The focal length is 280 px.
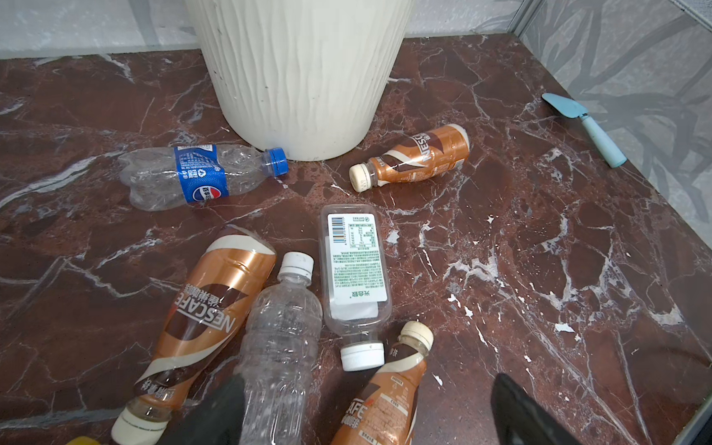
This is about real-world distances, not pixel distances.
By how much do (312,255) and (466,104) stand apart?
15.82 inches

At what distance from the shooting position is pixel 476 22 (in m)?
0.683

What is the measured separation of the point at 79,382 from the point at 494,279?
0.426 metres

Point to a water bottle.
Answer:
[278, 342]

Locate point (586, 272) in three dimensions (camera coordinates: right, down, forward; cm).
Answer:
(33.5, 6.8, 39.1)

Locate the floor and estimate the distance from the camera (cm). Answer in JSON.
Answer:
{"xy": [576, 286], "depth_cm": 37.7}

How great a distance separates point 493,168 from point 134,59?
0.546 m

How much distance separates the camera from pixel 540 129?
1.743 ft

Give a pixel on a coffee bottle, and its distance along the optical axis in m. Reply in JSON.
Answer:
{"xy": [376, 415], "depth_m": 0.216}

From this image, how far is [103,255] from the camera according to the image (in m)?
0.283

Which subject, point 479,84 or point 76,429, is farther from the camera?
point 479,84

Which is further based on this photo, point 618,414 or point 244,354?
point 618,414

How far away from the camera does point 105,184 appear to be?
31.8 cm

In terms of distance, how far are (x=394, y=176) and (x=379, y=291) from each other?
151 millimetres

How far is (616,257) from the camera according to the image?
1.374 ft

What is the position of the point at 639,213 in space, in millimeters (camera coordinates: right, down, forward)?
(504, -15, 478)

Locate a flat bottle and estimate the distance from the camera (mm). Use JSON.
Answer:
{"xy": [355, 268], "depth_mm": 284}

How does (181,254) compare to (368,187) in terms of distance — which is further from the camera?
(368,187)

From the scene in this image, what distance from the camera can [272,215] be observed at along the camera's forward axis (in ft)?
1.109

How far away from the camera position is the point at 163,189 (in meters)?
0.285

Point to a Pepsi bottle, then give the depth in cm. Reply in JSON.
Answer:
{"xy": [194, 177], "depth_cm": 28.9}

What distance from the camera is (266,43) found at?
249 mm
